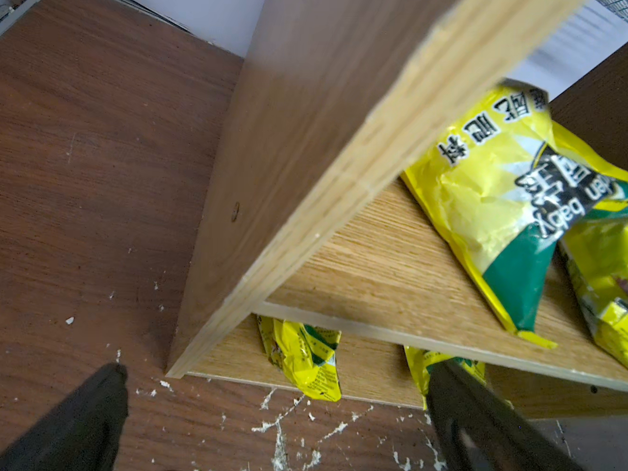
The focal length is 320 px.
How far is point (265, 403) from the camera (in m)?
0.24
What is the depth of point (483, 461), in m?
0.08
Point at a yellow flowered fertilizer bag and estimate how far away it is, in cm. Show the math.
Location: (506, 181)
Endpoints: (467, 271), (582, 142)
Size in pixels = sqrt((582 - 467)^2 + (271 - 142)^2) = 173 px
Actual size ≈ 6.7 cm
Depth = focal length * actual size / size in pixels = 320 * 6.7 / 173 = 12.4 cm
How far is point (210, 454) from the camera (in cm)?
21.4
